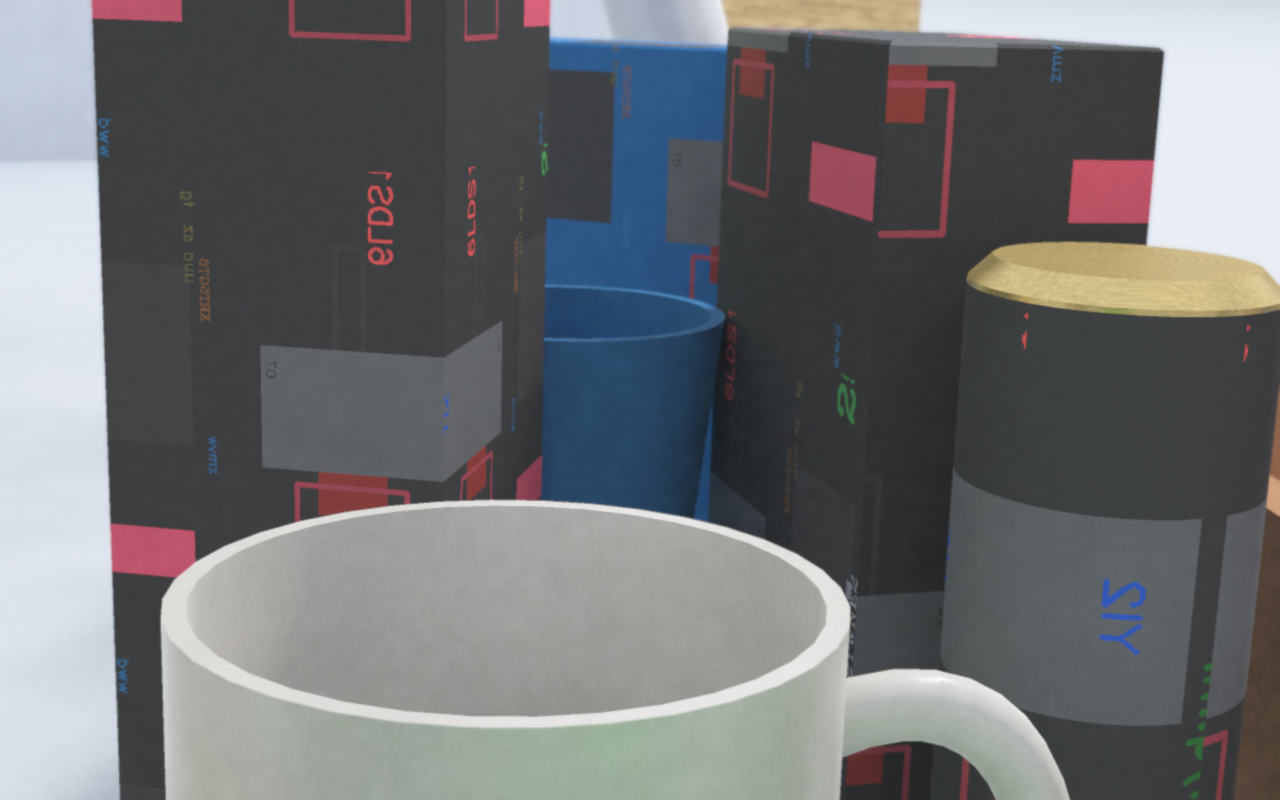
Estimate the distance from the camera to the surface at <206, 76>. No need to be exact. About 12 inches.
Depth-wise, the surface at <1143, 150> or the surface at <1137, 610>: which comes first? That would be the surface at <1137, 610>.
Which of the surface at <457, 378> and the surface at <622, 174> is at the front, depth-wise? The surface at <457, 378>, I think.
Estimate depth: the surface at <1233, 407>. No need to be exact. Roughly 11 inches.
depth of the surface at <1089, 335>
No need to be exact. Estimated at 11 inches.
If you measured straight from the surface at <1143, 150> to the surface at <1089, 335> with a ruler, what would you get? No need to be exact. I get 3 inches.
